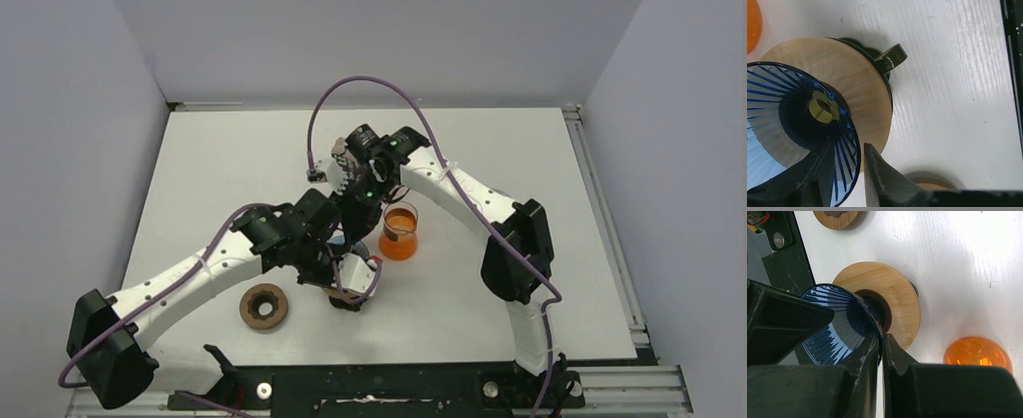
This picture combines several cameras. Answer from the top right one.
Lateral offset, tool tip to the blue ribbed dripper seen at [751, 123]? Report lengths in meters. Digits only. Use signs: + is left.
+0.067
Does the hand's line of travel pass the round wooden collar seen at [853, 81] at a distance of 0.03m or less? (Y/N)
Y
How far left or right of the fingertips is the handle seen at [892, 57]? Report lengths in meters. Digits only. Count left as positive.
-0.032
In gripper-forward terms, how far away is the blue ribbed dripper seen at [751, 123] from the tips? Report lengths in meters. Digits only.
0.017
